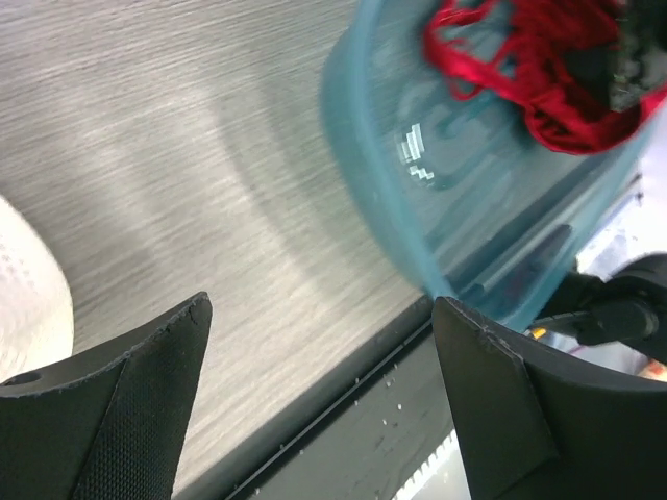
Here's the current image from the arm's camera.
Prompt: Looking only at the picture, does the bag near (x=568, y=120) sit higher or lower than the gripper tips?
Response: higher

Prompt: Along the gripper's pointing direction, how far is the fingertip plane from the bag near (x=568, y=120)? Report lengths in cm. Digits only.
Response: 24

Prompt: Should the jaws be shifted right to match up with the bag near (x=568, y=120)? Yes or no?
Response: yes

